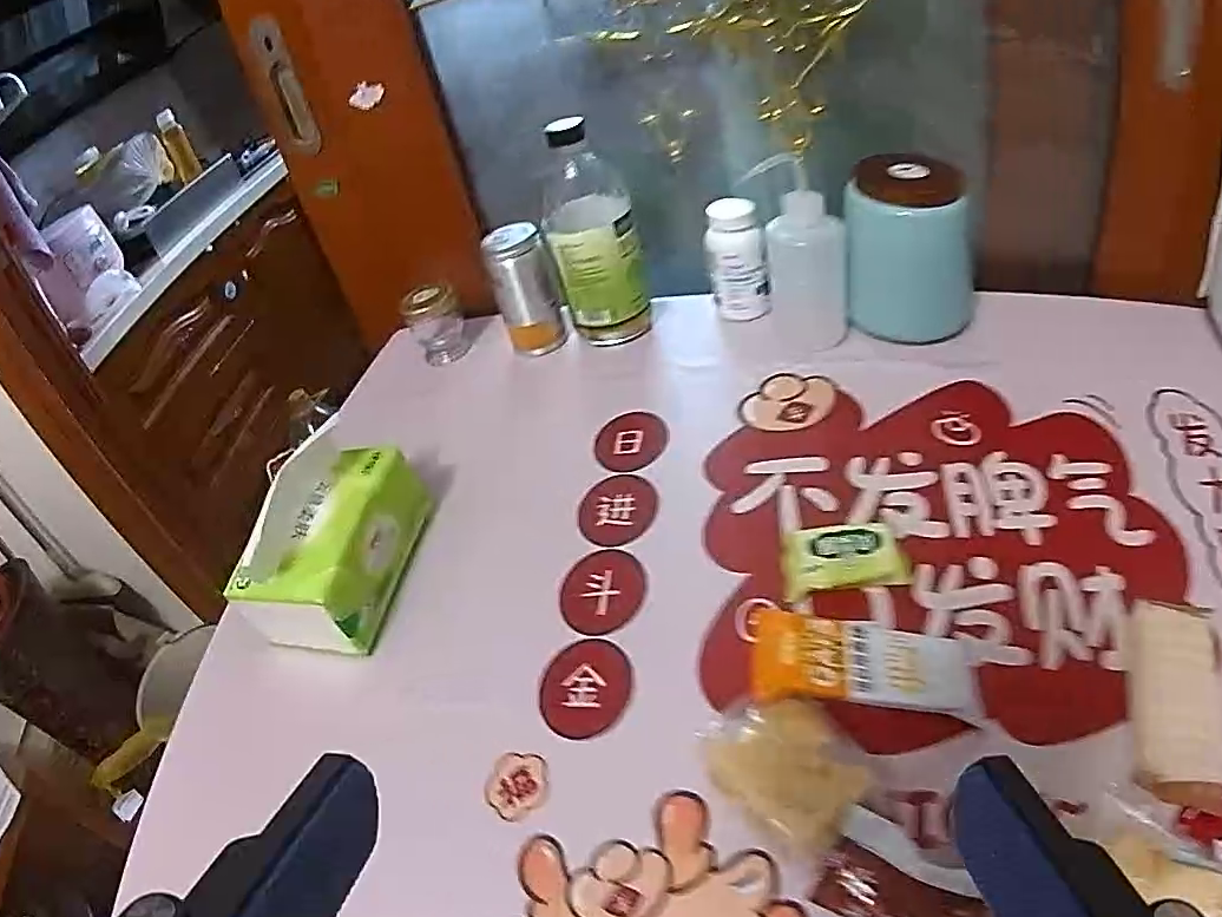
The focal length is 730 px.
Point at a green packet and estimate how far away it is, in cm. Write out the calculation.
Pixel: (836, 556)
Endpoints: (783, 568), (902, 551)
Apparent span = sqrt((902 - 783)**2 + (568 - 551)**2) = 120 px
Real span ~ 6.9 cm
Distance from the camera = focal length * real span / apparent span = 730 * 6.9 / 120 = 42.0 cm
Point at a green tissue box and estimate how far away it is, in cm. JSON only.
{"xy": [333, 545], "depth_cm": 40.6}
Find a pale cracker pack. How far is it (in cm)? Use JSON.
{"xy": [780, 783], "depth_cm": 31.4}
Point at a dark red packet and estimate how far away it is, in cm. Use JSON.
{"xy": [899, 902], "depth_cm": 27.9}
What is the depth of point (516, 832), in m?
0.35
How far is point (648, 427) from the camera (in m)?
0.52
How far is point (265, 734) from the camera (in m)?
0.41
